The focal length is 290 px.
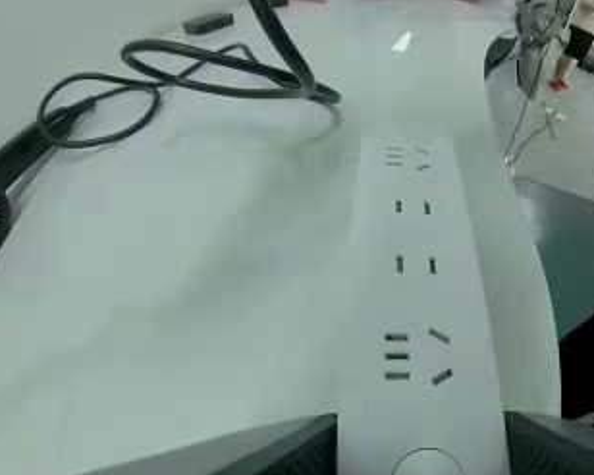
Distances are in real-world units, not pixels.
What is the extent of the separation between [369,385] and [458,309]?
0.135 feet

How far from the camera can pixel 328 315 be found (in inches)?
5.42

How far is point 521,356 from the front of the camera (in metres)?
0.099

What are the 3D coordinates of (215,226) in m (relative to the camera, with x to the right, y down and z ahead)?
(-0.049, -0.007, 0.187)

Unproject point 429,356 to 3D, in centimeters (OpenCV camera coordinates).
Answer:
(4.2, 4.0, 8.5)

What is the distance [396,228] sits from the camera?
0.115m

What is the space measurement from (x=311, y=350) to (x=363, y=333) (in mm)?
41

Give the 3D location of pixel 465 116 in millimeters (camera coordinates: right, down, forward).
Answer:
(137, -112, 219)

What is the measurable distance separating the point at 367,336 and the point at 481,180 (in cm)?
14.5

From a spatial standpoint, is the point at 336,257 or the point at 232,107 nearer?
the point at 336,257

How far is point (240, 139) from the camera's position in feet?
0.779

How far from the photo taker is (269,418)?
11.7 centimetres

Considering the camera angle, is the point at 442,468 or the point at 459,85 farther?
the point at 459,85

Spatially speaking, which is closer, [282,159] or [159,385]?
[159,385]

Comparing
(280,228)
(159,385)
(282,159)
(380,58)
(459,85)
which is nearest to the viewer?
(159,385)

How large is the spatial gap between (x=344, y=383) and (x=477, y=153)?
0.190 metres

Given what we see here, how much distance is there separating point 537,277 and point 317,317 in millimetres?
122

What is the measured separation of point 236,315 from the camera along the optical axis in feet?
0.488

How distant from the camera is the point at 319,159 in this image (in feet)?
0.680

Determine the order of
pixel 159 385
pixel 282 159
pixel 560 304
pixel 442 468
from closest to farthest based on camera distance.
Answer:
pixel 442 468 < pixel 159 385 < pixel 282 159 < pixel 560 304

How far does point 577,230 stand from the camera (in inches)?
34.04

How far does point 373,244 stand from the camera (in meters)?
0.114

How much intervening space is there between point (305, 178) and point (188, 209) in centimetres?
7.8
